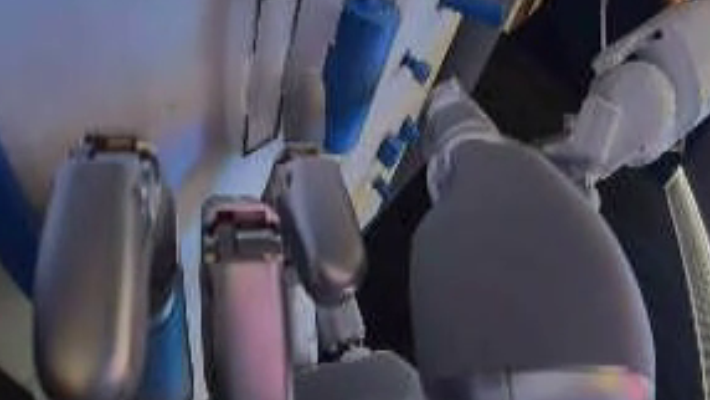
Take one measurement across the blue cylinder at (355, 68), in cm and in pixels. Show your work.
Actual span ≈ 2.2 cm
Edges: (325, 59), (379, 76)
Span in the image = √((379 - 325)² + (76 - 59)²) = 57 px
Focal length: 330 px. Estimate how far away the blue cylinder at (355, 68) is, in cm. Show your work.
Depth = focal length × actual span / span in the image = 330 × 2.2 / 57 = 12.7 cm
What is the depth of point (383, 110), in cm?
24.5
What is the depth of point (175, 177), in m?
0.108
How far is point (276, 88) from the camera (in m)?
0.115
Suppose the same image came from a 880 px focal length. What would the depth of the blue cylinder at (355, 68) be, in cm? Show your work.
Depth = focal length × actual span / span in the image = 880 × 2.2 / 57 = 34.0 cm
